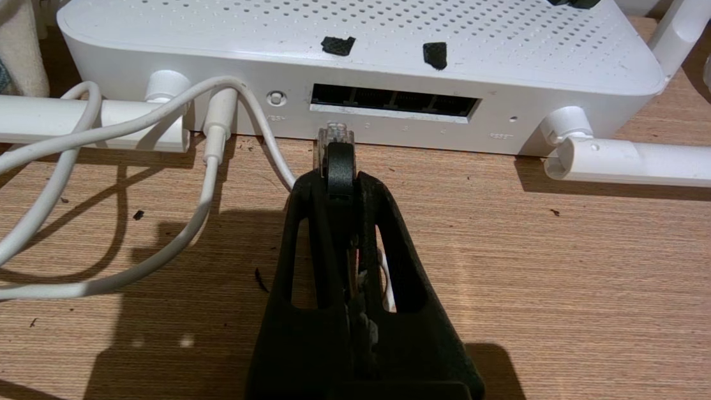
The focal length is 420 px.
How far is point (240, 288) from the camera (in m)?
0.12
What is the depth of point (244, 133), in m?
0.15
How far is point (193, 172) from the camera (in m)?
0.14
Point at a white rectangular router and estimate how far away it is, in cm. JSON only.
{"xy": [204, 23], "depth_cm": 12.8}
